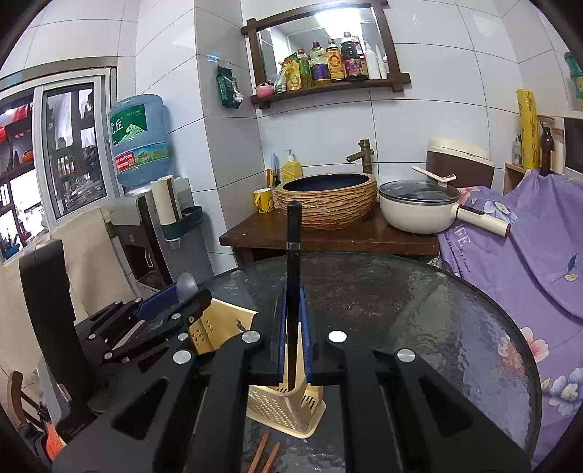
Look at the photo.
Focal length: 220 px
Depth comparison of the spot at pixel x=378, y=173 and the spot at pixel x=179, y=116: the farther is the spot at pixel x=378, y=173.
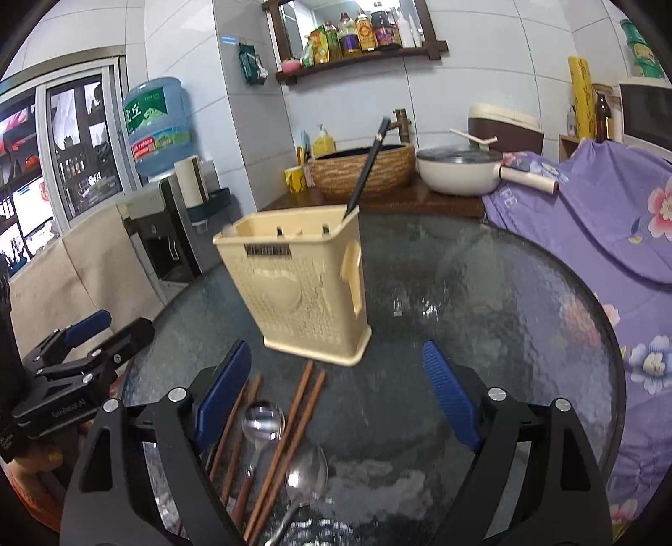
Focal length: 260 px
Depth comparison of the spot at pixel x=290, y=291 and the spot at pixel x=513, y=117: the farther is the spot at pixel x=513, y=117.
